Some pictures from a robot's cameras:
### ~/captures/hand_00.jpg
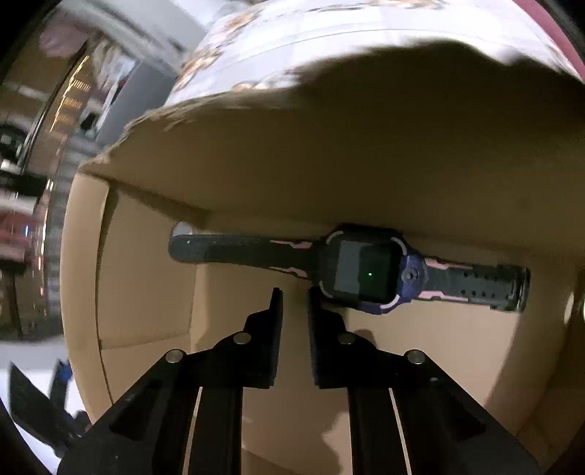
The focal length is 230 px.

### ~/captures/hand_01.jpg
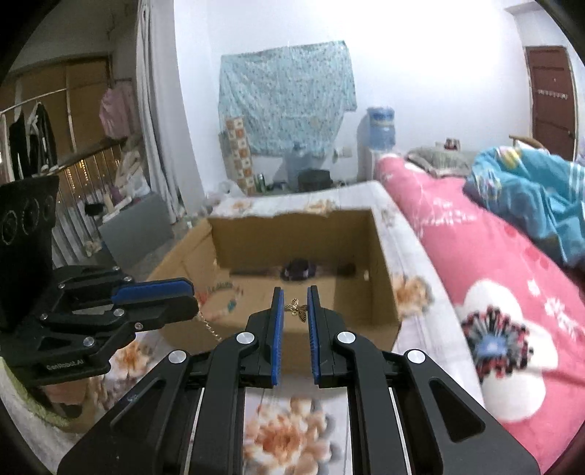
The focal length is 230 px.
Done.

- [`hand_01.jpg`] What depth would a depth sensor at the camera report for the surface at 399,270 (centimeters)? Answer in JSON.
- {"value_cm": 34.5}
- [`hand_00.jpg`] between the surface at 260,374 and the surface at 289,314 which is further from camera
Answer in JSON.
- {"value": "surface at 289,314"}
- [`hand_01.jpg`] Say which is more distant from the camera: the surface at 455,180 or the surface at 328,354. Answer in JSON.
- {"value": "surface at 455,180"}
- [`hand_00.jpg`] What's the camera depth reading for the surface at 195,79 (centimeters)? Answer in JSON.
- {"value_cm": 25.7}
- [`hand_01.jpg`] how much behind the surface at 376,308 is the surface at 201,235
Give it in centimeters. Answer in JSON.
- {"value_cm": 10.6}
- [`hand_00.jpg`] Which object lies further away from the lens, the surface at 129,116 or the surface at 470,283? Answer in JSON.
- {"value": "surface at 129,116"}
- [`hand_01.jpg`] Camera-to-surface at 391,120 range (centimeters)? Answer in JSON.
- {"value_cm": 158.9}
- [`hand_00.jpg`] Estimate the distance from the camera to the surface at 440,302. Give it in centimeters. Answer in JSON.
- {"value_cm": 11.3}
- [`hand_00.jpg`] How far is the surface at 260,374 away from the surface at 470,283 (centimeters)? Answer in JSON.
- {"value_cm": 12.2}
